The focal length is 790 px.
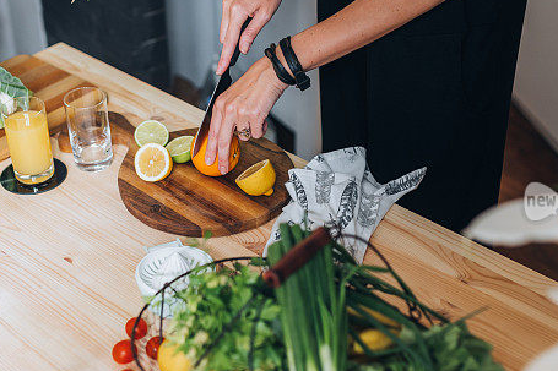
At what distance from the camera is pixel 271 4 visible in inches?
59.4

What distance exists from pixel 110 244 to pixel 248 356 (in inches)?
20.3

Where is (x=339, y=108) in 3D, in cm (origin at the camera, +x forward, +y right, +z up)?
(184, 14, 18)

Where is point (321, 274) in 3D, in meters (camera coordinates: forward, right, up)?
(0.93, 0.05, -0.10)

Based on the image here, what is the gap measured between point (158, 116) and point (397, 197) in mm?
546

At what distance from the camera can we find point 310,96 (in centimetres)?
283

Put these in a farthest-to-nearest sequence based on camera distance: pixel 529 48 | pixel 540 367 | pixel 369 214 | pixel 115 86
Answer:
pixel 529 48 > pixel 115 86 > pixel 369 214 > pixel 540 367

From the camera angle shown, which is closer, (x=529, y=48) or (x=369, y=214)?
(x=369, y=214)

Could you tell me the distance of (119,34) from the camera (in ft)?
9.36

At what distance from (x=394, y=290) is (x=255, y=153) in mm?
583

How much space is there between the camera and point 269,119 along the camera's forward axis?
310cm

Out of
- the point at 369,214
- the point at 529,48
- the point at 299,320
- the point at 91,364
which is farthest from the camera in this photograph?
the point at 529,48

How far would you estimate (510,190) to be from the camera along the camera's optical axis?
285cm

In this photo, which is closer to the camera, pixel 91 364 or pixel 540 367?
pixel 540 367

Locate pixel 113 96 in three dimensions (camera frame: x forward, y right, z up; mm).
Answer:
(1704, -351, 190)

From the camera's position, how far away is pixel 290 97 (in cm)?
298

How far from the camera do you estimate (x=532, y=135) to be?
3.17 metres

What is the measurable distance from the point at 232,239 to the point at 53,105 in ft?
1.86

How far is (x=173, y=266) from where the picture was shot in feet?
3.84

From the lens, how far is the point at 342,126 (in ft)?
6.08

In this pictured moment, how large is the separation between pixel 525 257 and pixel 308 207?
1455 millimetres

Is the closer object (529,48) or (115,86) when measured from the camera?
(115,86)

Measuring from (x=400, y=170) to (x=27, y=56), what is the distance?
34.4 inches
